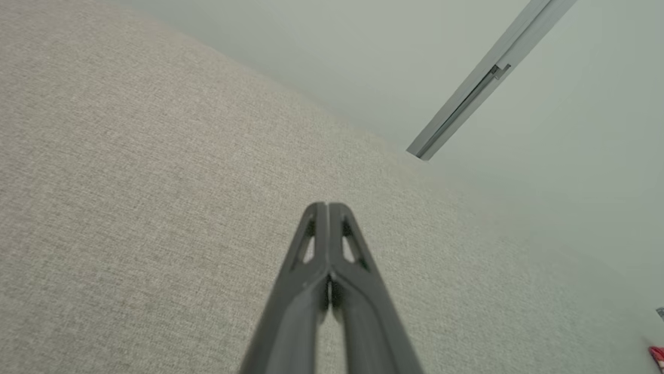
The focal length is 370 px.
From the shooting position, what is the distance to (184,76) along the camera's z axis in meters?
0.352

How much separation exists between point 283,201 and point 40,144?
15.8 cm

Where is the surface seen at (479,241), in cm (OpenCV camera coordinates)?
(16.4, 6.1, 40.7)

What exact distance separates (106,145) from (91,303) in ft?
0.366

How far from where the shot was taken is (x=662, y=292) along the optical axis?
108.7cm

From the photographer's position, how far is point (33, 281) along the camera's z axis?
0.169m

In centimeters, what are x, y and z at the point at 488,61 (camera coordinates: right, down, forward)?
(30.5, -24.6, 71.6)

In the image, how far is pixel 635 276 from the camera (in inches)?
41.47

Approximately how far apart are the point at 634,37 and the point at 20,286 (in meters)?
0.934

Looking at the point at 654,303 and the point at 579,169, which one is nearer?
the point at 579,169

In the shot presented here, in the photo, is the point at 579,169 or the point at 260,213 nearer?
the point at 260,213

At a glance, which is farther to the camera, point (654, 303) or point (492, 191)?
point (654, 303)

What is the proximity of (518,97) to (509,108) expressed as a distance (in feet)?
0.087

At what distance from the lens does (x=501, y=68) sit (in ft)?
2.383

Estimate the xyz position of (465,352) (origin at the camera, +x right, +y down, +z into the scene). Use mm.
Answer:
(99, 124, 272)

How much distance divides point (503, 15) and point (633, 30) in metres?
0.253

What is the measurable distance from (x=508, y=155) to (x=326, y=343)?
2.514 ft

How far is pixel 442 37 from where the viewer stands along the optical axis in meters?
0.690

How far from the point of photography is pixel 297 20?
2.240 ft

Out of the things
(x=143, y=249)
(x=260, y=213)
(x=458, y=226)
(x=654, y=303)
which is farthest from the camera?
(x=654, y=303)

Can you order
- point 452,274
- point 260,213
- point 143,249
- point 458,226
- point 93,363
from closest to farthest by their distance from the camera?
1. point 93,363
2. point 143,249
3. point 260,213
4. point 452,274
5. point 458,226

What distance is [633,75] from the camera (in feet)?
2.343

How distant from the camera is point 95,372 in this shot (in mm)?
159
